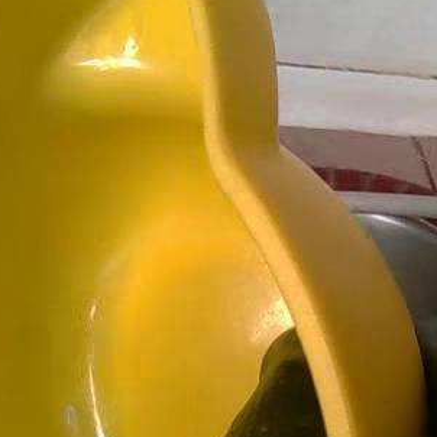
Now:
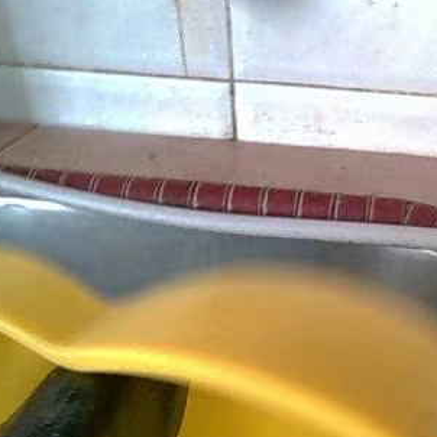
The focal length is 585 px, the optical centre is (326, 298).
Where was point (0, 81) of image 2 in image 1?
out of view
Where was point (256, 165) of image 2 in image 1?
hidden
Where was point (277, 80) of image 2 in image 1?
hidden
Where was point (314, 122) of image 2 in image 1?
hidden
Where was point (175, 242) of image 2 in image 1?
hidden
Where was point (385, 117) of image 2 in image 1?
[336, 94]
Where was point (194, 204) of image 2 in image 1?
hidden
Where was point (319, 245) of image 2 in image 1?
hidden
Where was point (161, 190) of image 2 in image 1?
hidden
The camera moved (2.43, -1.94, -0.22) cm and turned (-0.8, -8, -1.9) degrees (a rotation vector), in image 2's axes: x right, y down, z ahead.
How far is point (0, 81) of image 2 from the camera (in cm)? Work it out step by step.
Same point in image 1: out of view, so can't triangulate
Depth: about 37.2 cm
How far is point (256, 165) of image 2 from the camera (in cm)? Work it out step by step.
Same point in image 1: hidden, so can't triangulate
Depth: about 34.7 cm
